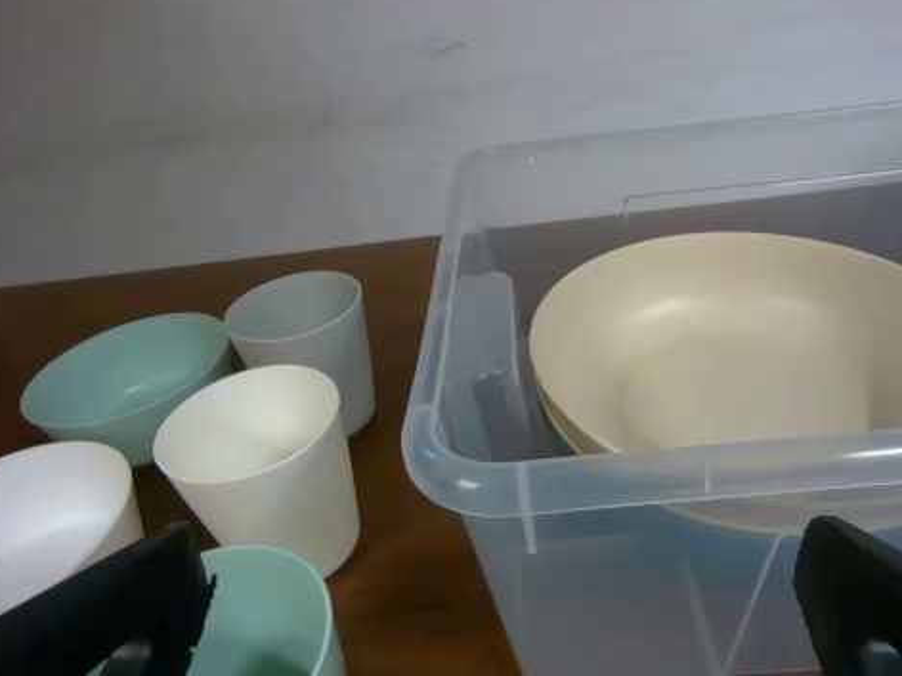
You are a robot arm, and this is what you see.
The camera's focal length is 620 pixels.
(1) If a curtain were drawn across the photo starting from the left edge, would the green cup at pixel (268, 610) be hidden before the centre is?
Solution: yes
(2) If this image were spun half a turn, would the gripper appear right of the green cup at pixel (268, 610)?
Solution: no
